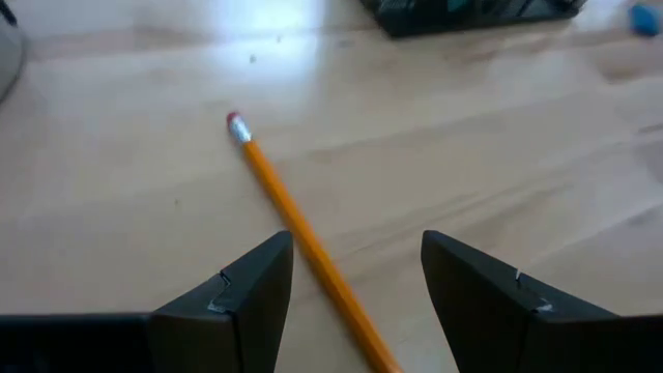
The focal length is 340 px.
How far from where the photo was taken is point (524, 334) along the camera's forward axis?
0.06 metres

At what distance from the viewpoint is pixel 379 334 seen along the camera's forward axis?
133 mm

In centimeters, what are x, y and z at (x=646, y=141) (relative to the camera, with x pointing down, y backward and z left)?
(-3.3, -23.0, -21.7)

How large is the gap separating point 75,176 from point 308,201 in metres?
0.10

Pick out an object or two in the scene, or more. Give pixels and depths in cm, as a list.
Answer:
- thin orange wooden pencil (299, 238): 14.7 cm

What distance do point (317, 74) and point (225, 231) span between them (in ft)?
0.36

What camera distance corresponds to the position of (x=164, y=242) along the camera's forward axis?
13.5 centimetres

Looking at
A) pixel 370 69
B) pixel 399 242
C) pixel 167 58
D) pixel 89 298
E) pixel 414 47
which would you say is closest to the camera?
pixel 89 298

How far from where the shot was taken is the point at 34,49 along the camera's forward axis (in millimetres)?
172

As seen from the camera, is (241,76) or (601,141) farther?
(601,141)

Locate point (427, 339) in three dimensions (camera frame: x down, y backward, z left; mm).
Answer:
(61, -136, -38)

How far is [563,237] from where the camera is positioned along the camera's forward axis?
174 millimetres

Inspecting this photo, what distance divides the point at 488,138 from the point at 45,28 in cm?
25.6

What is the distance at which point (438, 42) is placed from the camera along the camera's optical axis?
0.24m

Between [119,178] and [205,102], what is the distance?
57 mm

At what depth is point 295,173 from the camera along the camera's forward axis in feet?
0.54

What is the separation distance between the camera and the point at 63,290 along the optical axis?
120mm

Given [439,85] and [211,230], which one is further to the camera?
[439,85]
